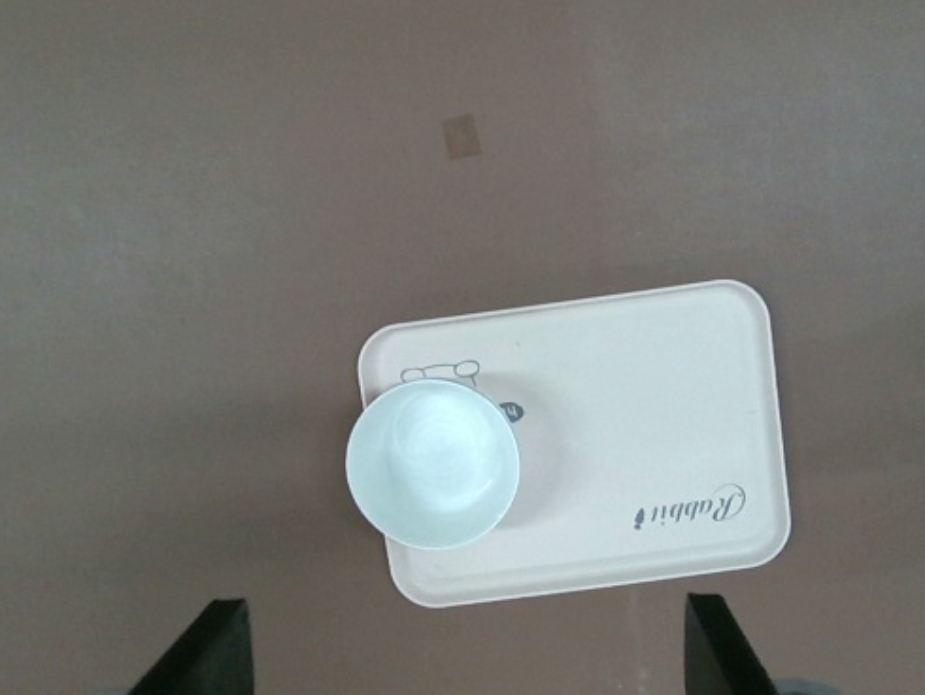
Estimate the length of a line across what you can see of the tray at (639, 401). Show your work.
Real size ~ 21.9 cm
Edges: (558, 304), (596, 587)
Apparent size = sqrt((596 - 558)**2 + (587 - 304)**2) = 286 px
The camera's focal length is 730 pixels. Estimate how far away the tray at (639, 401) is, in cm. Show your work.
Distance = focal length * real size / apparent size = 730 * 21.9 / 286 = 55.9 cm
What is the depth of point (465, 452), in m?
0.536
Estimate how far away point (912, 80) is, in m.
0.522
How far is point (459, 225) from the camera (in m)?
0.538
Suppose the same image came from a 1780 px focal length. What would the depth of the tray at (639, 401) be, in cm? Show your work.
Distance = focal length * real size / apparent size = 1780 * 21.9 / 286 = 136.3 cm
